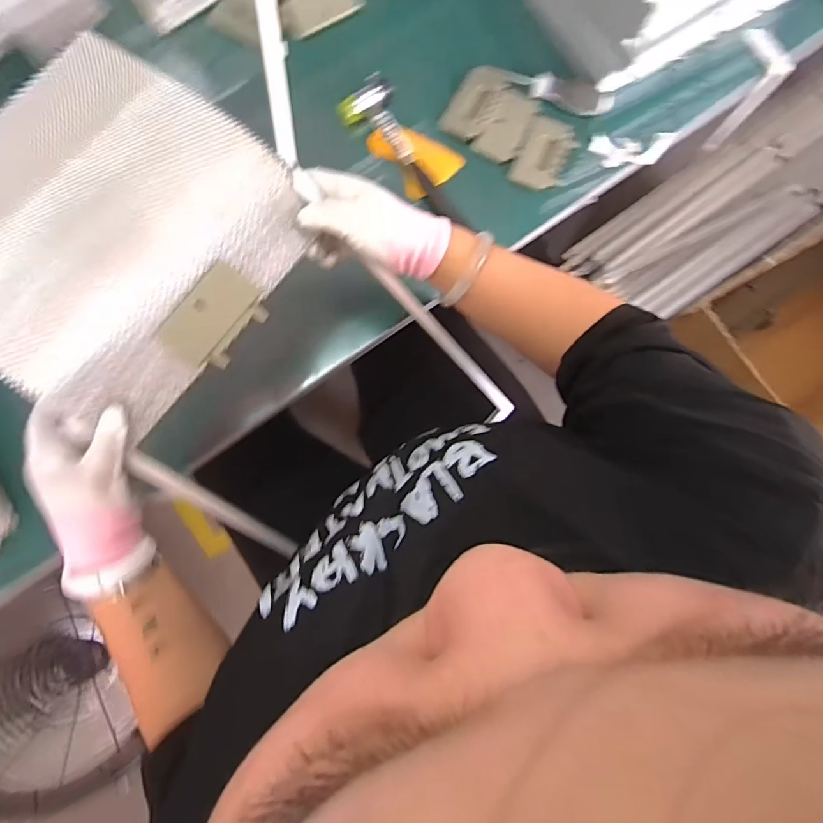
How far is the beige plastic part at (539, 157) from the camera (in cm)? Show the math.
Edge pixels: (562, 122), (526, 188)
Physical size ≈ 8.9 cm
Apparent size = √((562 − 526)² + (188 − 122)²) = 75 px
Focal length ≈ 490 px
Depth = focal length × physical size ÷ apparent size = 490 × 8.9 ÷ 75 = 58.1 cm
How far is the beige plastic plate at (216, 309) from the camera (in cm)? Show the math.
Edge pixels: (173, 356), (250, 280)
Physical size ≈ 9.2 cm
Apparent size = √((250 − 173)² + (356 − 280)²) = 108 px
Depth = focal length × physical size ÷ apparent size = 490 × 9.2 ÷ 108 = 41.7 cm
